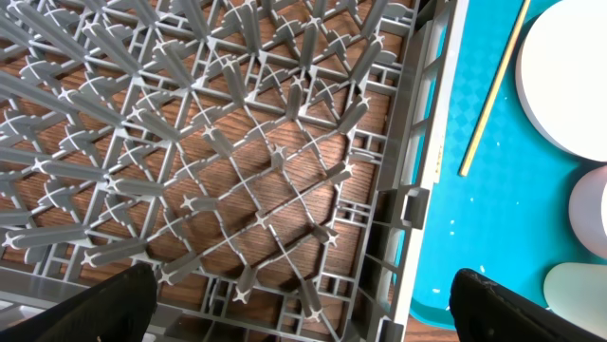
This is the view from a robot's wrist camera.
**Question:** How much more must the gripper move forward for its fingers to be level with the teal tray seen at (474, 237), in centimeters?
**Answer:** Approx. 18.7 centimeters.

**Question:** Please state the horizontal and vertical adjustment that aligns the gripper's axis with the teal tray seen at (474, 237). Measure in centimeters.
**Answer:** Aligning the claw with the teal tray seen at (474, 237) in the gripper's own frame takes 17.8 centimeters to the right and 13.0 centimeters down.

